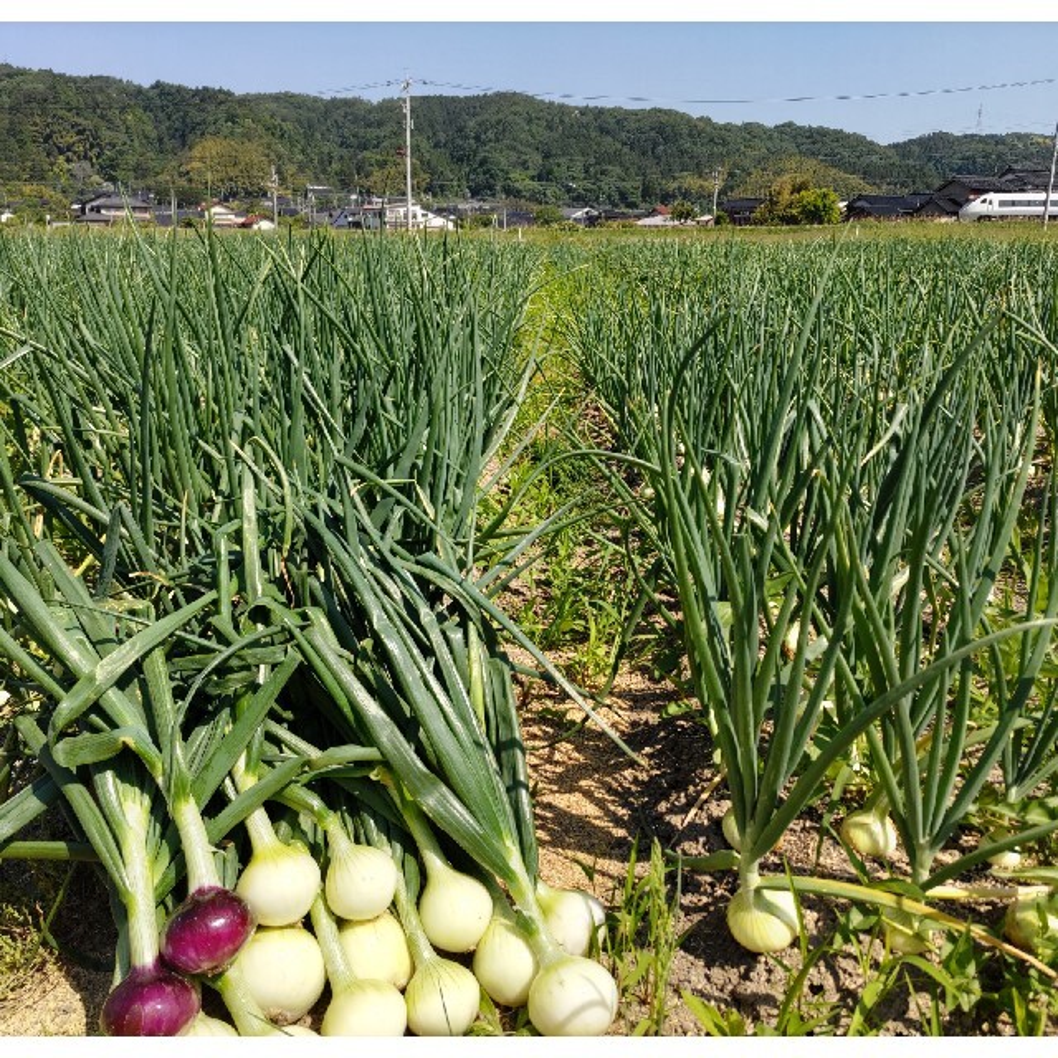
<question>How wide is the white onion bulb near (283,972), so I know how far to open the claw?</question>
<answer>About 8 cm.</answer>
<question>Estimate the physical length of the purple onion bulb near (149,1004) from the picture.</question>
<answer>About 9 cm.</answer>
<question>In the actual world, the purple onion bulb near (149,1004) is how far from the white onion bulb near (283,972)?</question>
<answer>About 12 cm.</answer>
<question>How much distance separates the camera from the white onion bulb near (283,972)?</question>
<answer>About 136 cm.</answer>
